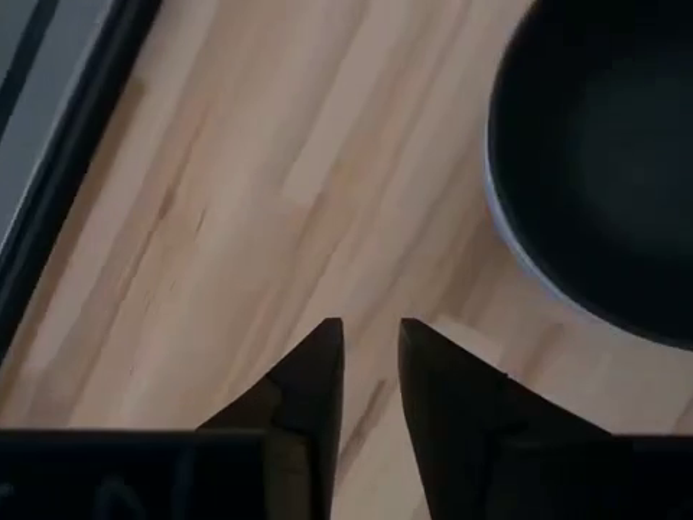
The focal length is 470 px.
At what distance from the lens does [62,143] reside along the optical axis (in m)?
0.30

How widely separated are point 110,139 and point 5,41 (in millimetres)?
1250

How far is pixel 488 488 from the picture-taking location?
6.2 centimetres

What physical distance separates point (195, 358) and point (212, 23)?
218mm

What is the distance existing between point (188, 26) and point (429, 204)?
19.8 centimetres

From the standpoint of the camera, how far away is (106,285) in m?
0.31

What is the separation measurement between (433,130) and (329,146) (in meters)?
0.06

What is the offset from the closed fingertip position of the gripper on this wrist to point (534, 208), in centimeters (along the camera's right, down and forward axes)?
(6.6, -4.0, 7.6)

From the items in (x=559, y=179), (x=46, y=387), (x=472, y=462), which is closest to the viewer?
(x=472, y=462)

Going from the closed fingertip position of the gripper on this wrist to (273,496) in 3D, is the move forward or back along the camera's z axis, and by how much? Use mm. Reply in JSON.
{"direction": "back", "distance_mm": 74}

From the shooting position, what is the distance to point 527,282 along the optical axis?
26.4 cm

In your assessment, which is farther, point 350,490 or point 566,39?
point 350,490

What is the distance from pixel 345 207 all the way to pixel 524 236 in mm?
132

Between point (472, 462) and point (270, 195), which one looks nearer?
point (472, 462)

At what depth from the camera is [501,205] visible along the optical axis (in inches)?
6.72

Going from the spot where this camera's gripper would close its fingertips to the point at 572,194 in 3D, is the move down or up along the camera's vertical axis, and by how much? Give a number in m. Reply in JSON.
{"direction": "up", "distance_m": 0.048}

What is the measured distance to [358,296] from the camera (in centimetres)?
28.0

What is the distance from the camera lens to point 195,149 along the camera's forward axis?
0.30 meters

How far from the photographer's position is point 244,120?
0.30 meters

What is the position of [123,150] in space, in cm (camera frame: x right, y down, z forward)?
(-15.1, -7.4, 31.1)

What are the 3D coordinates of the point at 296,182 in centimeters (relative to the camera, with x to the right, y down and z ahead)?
(-3.1, -4.8, 28.9)

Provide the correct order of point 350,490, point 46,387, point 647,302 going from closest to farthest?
point 647,302 < point 350,490 < point 46,387

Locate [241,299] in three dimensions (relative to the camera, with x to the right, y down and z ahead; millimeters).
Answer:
(-66, 25, 293)

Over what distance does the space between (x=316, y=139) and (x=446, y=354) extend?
226 millimetres

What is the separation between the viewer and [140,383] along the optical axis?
304 mm

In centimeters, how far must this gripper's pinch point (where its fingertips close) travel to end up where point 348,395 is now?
18.1

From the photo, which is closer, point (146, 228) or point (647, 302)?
point (647, 302)
